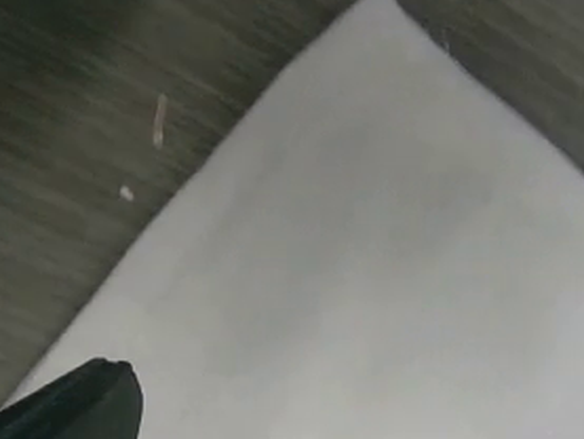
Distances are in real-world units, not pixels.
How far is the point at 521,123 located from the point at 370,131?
3.6 cm

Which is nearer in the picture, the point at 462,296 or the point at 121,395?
the point at 121,395

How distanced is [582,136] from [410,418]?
0.269 feet

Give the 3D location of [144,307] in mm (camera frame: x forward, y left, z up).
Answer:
(195, 34, -20)

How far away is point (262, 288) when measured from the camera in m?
0.196

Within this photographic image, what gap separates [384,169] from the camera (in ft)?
0.629

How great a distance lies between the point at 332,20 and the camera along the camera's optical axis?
0.184 m

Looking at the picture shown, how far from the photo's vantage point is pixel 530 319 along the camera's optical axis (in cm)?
20.2

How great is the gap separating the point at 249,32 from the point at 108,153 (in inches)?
1.58

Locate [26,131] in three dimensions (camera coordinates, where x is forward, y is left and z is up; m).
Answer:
(0.185, 0.056, 0.018)

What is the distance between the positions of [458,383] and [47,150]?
111 millimetres

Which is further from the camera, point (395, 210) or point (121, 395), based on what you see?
point (395, 210)

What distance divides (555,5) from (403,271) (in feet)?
0.231

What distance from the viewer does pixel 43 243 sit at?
7.49 inches

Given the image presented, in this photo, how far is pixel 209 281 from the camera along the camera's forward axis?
195mm

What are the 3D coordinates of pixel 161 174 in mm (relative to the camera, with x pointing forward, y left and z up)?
(189, 28, 10)

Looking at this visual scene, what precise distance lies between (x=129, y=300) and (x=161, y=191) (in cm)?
2.7

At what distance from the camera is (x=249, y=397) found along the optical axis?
202 mm

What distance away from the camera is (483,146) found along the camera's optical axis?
0.192 m

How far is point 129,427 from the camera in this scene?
0.145 meters
